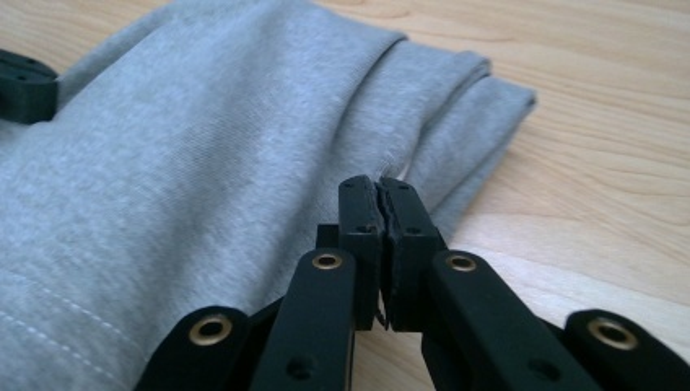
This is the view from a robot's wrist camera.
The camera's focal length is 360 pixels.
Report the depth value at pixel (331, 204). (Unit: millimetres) 120
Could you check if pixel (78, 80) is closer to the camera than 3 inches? No.
